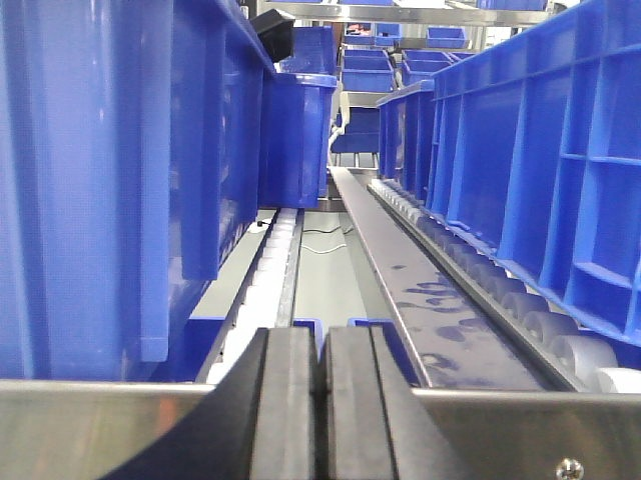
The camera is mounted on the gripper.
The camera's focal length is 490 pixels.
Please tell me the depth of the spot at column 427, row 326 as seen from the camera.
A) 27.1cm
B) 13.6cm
A
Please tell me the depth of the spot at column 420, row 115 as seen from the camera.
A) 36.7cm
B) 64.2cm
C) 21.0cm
B
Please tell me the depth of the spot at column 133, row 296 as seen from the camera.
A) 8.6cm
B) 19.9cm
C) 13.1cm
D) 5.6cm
B
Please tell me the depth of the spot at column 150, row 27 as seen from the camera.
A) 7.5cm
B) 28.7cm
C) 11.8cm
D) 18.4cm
D
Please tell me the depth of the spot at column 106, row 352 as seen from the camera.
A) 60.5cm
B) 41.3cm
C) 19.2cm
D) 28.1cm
C
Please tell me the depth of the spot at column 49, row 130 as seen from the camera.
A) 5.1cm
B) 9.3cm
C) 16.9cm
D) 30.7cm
C
